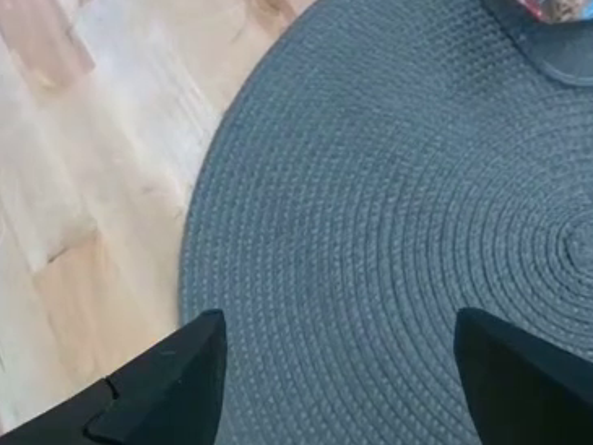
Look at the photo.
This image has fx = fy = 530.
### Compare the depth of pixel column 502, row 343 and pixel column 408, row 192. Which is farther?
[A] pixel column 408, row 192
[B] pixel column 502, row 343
A

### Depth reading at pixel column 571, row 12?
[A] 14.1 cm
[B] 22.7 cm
B

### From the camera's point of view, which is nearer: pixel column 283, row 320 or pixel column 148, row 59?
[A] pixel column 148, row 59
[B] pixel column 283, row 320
B

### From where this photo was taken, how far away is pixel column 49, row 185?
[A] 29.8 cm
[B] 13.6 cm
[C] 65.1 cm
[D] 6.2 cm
A

